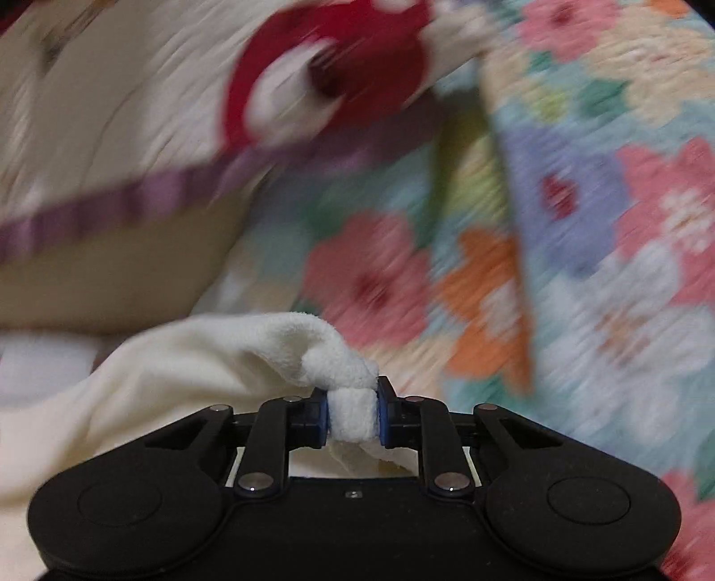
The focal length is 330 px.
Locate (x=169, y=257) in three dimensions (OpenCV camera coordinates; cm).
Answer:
(-19.8, -5.4, 31.4)

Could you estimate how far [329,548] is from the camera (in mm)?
42

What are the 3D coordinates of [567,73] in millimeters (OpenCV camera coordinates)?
(229, -254, 235)

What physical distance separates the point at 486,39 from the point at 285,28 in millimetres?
213

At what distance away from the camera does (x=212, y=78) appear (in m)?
0.230

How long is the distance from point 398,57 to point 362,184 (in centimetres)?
13.4

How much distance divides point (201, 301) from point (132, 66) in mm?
269

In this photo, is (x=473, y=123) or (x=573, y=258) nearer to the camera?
(x=573, y=258)

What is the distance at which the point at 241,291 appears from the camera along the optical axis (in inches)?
13.38

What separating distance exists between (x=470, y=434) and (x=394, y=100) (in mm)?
299

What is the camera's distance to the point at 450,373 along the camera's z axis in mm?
352

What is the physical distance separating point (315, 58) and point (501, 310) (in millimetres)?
311

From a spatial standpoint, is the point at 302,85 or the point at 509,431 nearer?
the point at 509,431

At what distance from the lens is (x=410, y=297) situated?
14.78 inches

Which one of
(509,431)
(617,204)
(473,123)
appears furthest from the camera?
(473,123)

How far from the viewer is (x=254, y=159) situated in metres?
0.260

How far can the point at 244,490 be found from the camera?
0.054 m

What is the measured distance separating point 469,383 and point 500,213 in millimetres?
183

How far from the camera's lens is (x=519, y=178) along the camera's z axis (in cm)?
26.3

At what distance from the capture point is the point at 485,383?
1.049 feet

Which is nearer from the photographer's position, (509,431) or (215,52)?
(509,431)

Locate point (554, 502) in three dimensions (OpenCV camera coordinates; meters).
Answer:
(0.037, 0.036, 0.045)

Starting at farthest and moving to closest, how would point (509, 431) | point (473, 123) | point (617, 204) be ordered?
point (473, 123), point (617, 204), point (509, 431)
